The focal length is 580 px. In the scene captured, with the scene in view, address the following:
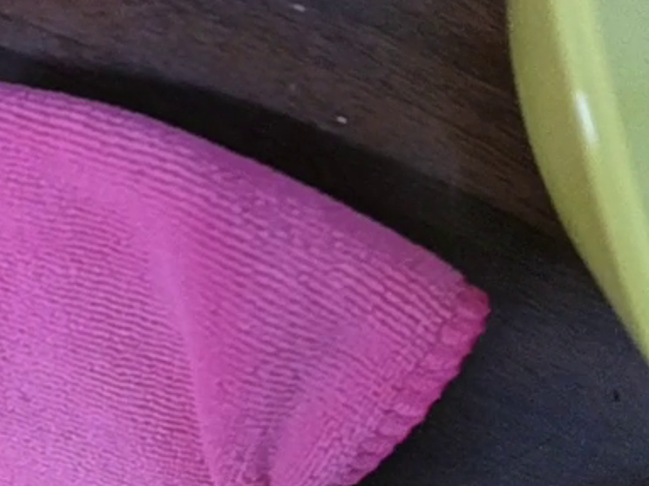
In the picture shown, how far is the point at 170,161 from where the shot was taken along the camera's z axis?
0.265 feet

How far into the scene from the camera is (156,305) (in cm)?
8.9

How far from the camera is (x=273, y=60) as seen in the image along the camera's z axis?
8.4 centimetres

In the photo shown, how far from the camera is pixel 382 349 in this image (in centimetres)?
8.4

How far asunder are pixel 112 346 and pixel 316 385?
1.33 inches

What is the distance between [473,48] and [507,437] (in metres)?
0.07

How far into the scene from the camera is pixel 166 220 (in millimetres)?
84

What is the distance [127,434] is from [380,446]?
4.3 cm

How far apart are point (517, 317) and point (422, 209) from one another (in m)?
0.03

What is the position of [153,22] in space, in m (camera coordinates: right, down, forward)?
(-0.026, -0.034, 0.083)

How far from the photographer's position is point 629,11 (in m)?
0.08

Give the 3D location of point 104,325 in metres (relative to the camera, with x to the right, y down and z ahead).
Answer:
(-0.036, 0.014, 0.088)

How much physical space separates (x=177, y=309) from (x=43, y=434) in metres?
0.04

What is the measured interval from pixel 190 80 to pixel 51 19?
0.03m

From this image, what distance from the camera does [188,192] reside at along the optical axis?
8.2 cm

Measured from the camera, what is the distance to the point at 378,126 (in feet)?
0.28

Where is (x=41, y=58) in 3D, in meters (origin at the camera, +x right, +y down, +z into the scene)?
(-0.046, -0.030, 0.082)

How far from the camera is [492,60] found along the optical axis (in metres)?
0.09
